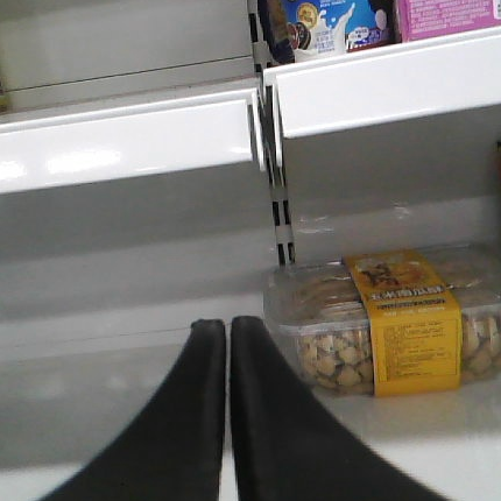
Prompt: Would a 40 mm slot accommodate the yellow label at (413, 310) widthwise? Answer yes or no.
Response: No.

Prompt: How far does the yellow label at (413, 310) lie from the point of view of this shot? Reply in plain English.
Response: The camera is 471 mm from the yellow label at (413, 310).

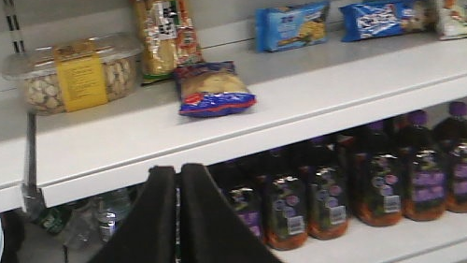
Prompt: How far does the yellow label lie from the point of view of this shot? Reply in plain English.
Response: The camera is 746 mm from the yellow label.

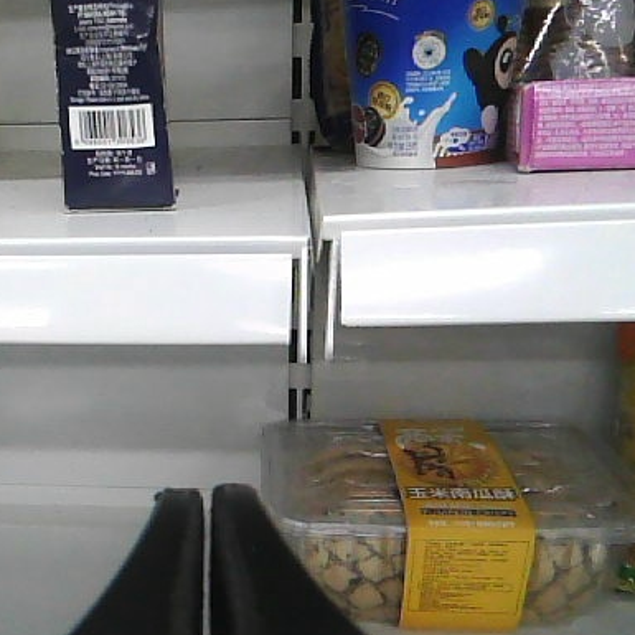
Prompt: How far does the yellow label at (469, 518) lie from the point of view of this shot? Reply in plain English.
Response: The camera is 478 mm from the yellow label at (469, 518).

